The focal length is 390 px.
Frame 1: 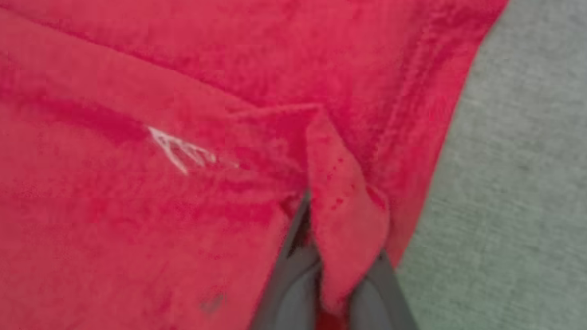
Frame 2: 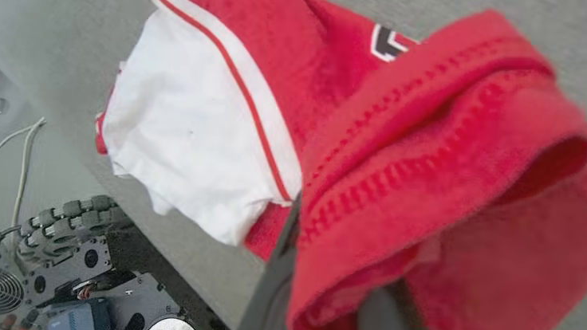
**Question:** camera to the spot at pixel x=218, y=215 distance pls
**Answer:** Maybe 8.6 inches.

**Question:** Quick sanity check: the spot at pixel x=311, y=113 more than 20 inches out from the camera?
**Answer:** No

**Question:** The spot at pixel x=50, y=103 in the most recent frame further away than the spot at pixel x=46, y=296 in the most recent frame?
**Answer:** No

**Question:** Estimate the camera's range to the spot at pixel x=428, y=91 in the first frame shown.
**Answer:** About 4.2 inches from the camera.

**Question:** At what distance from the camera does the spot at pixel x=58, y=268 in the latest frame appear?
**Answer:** Its depth is about 21.2 inches.

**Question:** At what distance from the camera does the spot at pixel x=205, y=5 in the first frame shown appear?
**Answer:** Somewhere near 4.6 inches.

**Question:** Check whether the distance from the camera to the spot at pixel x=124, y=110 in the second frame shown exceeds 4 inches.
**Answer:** Yes

